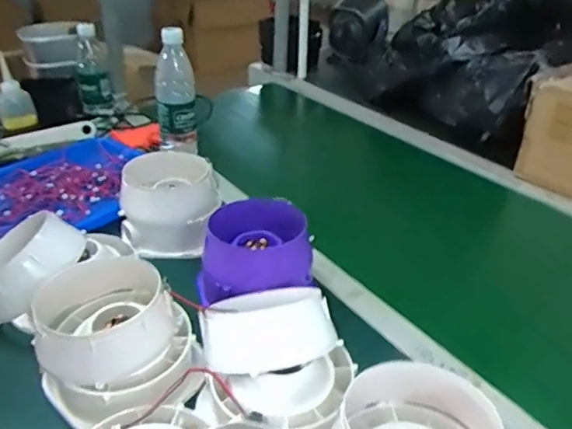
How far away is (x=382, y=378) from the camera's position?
43.4 cm

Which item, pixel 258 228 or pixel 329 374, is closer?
pixel 329 374

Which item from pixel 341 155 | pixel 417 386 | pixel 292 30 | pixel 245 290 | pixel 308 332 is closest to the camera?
pixel 417 386

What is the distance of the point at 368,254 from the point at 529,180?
0.312 meters

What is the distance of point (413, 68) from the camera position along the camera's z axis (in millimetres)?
1081

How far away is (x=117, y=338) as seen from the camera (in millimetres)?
446

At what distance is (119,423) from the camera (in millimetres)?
421

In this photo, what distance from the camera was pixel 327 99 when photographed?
1.187 metres

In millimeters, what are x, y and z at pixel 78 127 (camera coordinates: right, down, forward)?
(-379, -158, 957)

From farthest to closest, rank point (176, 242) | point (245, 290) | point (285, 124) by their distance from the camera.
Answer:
1. point (285, 124)
2. point (176, 242)
3. point (245, 290)

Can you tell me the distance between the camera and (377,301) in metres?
0.641

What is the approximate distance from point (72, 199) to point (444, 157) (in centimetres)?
63.8

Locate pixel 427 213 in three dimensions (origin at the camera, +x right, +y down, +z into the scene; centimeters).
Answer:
(26.2, -0.2, 97.6)

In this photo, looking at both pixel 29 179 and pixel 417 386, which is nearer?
pixel 417 386

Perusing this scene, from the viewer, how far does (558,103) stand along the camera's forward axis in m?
0.820

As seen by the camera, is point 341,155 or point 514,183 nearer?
point 514,183

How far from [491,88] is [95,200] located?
678 millimetres

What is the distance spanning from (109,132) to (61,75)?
0.277m

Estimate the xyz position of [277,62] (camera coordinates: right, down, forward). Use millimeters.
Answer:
(-24, -414, 1433)

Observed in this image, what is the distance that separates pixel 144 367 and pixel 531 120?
0.709m

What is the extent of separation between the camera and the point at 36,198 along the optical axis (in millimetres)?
790

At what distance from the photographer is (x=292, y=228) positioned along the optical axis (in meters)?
0.627
